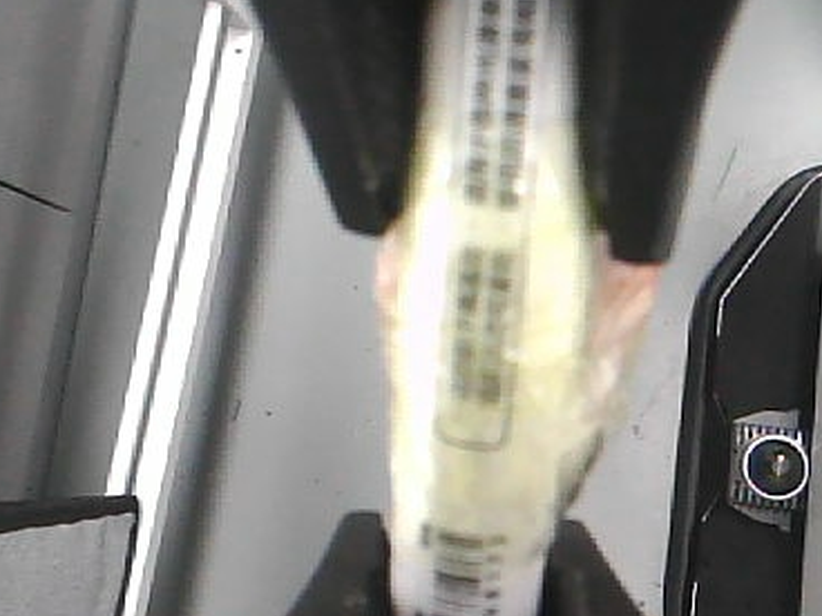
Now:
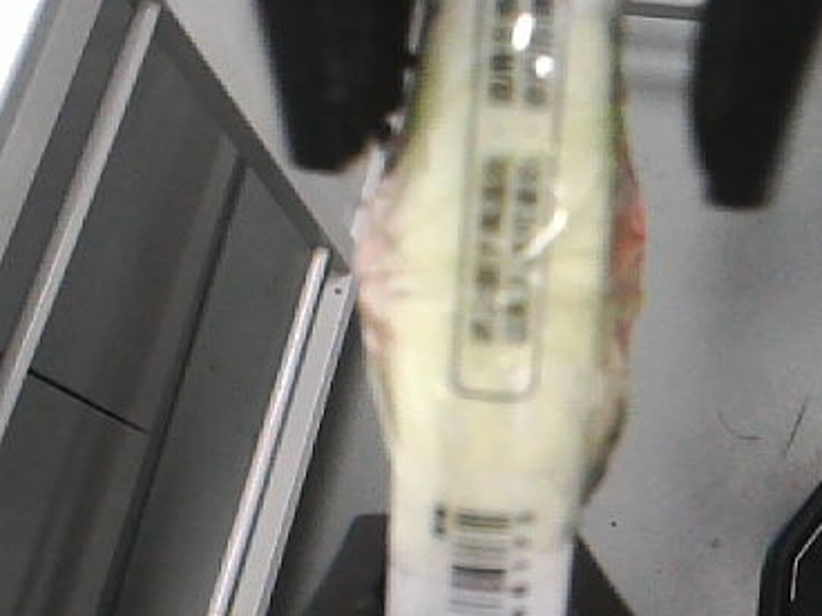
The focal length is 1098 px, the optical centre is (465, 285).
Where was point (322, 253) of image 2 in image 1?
[215, 7]
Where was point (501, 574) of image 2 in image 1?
moved
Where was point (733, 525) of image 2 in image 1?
[665, 270]
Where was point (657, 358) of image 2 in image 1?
hidden
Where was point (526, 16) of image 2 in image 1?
moved
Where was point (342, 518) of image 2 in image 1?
[279, 287]
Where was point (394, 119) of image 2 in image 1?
moved
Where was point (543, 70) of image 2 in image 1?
moved
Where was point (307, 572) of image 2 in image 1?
[248, 340]
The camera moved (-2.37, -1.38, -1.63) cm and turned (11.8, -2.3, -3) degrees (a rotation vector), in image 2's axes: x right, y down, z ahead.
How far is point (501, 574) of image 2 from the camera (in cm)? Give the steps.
Match in image 1: it moved, so can't triangulate
Depth by eye ≈ 7.7 cm
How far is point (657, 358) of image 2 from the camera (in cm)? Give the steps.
Match in image 1: hidden, so can't triangulate
Depth by eye ≈ 108.5 cm
